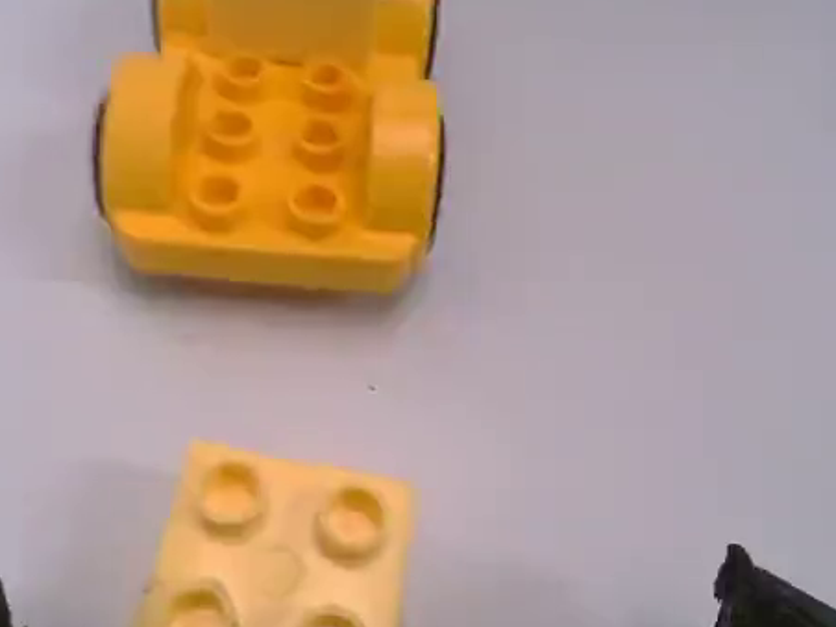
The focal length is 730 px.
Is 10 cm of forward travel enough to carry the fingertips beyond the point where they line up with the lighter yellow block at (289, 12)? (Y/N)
Y

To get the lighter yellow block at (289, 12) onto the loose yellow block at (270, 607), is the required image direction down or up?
down

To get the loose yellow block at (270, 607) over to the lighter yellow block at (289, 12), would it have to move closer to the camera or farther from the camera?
farther

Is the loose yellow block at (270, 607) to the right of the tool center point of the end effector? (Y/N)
N

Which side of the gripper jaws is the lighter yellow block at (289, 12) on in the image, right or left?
left

